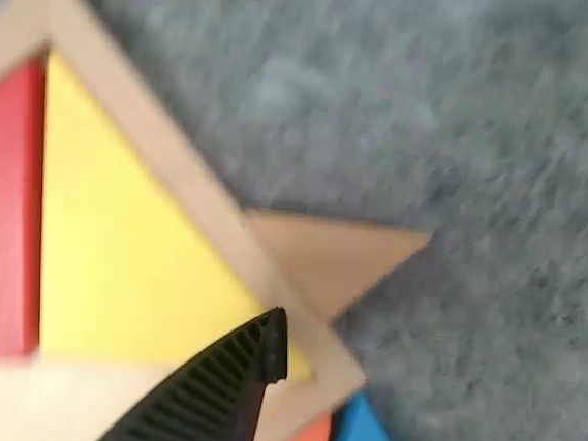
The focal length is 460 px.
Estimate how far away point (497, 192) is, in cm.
12.6
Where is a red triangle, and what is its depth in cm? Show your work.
Location: (6, 207)
Edge pixels: (5, 356), (14, 72)
Size in pixels = sqrt((14 - 5)**2 + (356 - 72)**2) = 284 px
Actual size ~ 6.8 cm
Distance from the camera = focal length * actual size / size in pixels = 460 * 6.8 / 284 = 11.0 cm
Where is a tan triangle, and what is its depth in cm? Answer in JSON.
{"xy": [337, 259], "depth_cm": 11.8}
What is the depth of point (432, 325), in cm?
13.5
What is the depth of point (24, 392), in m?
0.125
